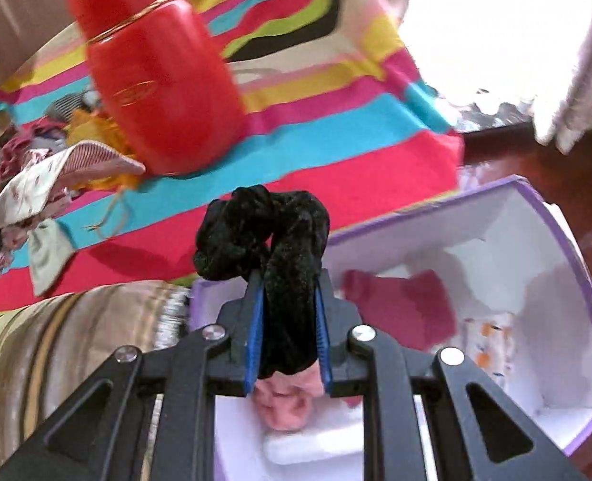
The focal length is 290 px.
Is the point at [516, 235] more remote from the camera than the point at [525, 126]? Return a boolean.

False

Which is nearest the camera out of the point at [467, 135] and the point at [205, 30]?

point at [205, 30]

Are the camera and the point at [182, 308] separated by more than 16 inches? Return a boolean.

False

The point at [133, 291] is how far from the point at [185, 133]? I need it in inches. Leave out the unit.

5.6

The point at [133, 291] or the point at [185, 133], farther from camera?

point at [185, 133]

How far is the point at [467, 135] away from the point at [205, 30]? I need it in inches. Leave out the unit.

40.3

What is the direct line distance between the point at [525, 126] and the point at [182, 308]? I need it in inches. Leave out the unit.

51.0

